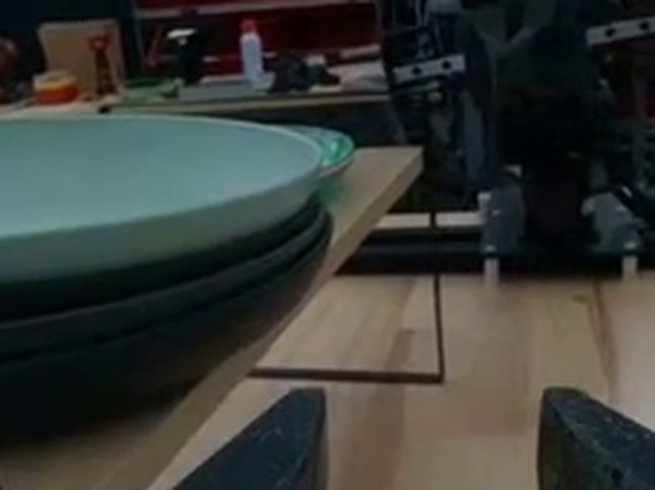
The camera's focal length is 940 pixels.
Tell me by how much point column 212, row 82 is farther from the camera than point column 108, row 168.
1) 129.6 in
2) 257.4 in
1)
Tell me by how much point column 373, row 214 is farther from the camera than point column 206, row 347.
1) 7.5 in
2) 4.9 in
1)
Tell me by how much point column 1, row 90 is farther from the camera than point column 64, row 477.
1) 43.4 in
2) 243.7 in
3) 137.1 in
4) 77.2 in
3)
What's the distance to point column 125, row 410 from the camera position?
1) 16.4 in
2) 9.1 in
2)
